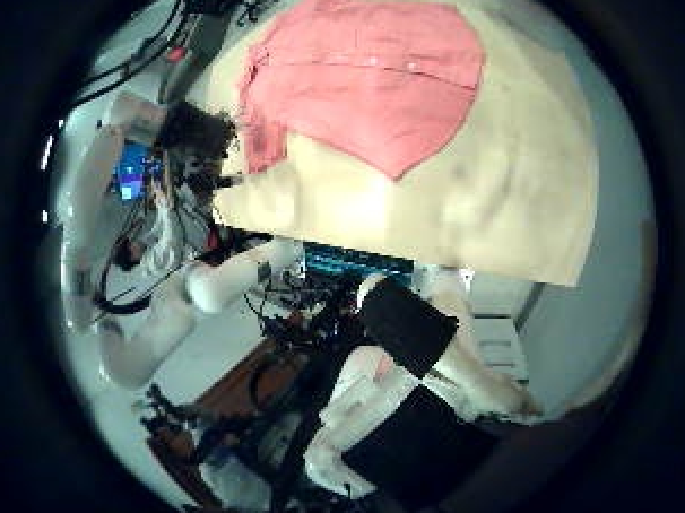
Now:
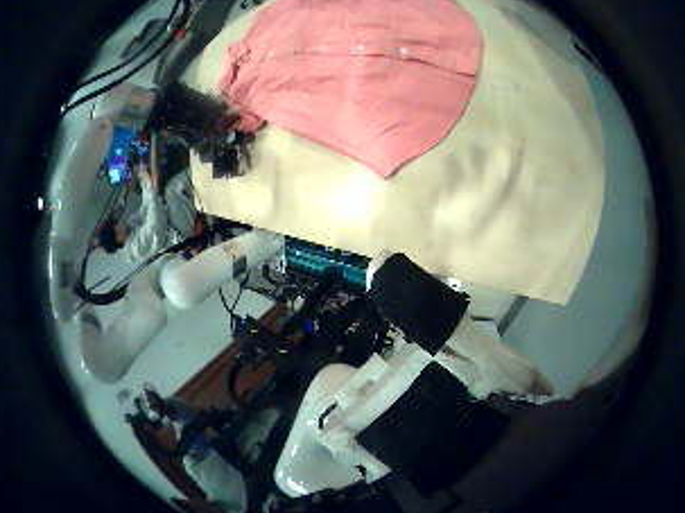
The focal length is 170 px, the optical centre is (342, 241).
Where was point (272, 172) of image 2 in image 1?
[291, 177]
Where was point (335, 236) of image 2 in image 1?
[352, 238]
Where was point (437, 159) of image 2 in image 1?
[442, 160]
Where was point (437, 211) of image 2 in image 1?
[444, 208]
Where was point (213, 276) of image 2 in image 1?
[240, 281]
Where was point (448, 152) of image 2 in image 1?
[452, 153]
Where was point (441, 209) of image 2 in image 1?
[448, 205]
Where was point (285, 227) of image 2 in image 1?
[304, 232]
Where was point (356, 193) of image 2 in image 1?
[370, 196]
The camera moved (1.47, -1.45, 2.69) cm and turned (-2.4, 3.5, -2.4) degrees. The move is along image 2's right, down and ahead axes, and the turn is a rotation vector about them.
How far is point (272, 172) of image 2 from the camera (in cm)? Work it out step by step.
Match in image 1: (291, 177)
Lens distortion: small
Corrected for the turn = (291, 177) rotated by (2.4, -3.5, 2.4) degrees = (281, 165)
Parallax in x = 281 − 272 = 9 px, too small to triangulate
Depth ≈ 36.2 cm
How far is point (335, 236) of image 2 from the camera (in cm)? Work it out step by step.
Match in image 1: (352, 238)
Lens distortion: small
Corrected for the turn = (352, 238) rotated by (2.4, -3.5, 2.4) degrees = (342, 231)
Parallax in x = 342 − 335 = 7 px, too small to triangulate
Depth ≈ 35.1 cm
